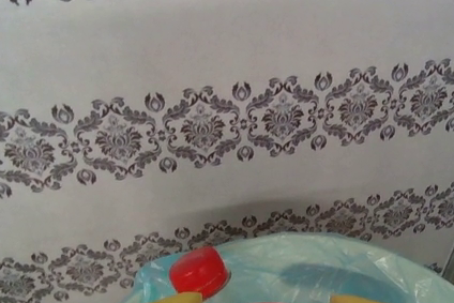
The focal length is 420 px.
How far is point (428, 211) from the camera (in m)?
0.426
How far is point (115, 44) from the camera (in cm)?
25.5
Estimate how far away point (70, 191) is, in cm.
31.5
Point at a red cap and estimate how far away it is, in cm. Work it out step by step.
Location: (199, 270)
Edge pixels: (173, 287), (222, 263)
Apparent span = √((222 - 173)² + (287 - 263)²) = 55 px
Real span ≈ 3.0 cm
Depth = focal length · real span / apparent span = 420 · 3.0 / 55 = 22.9 cm
